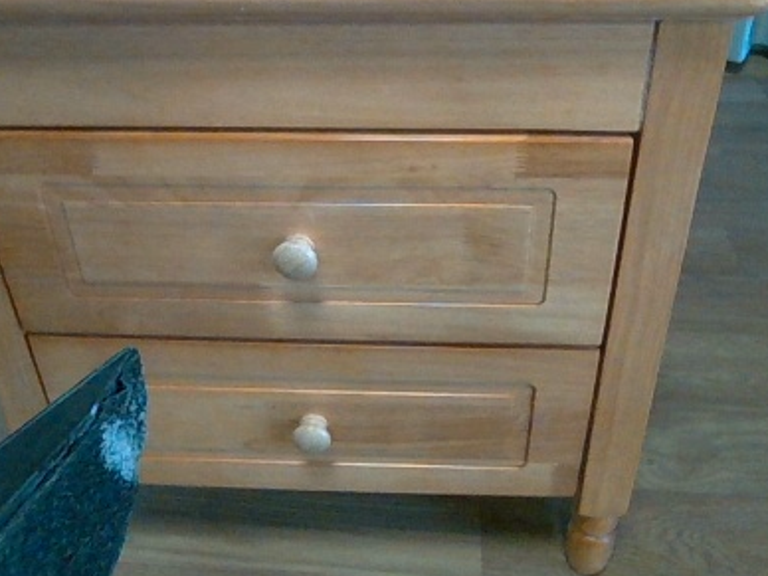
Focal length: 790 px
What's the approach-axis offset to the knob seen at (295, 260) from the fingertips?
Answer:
Still 29.3 centimetres.
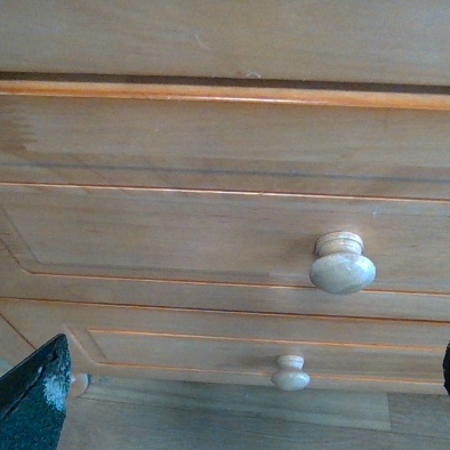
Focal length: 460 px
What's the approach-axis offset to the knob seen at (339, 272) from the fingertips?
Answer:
Still 6.6 centimetres.
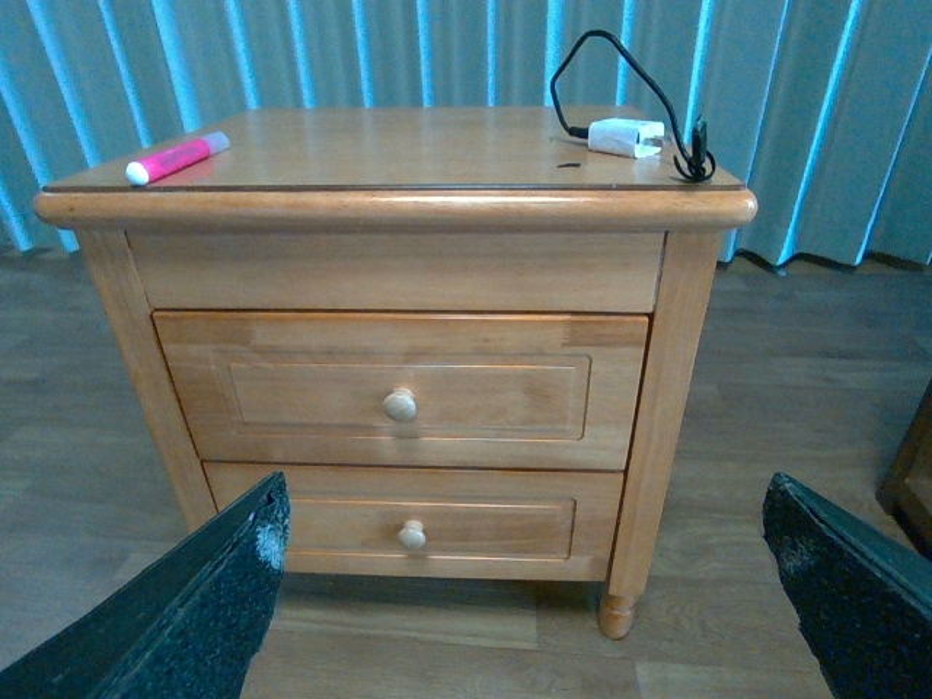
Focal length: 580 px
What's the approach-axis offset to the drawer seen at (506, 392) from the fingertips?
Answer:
Still 30.5 centimetres.
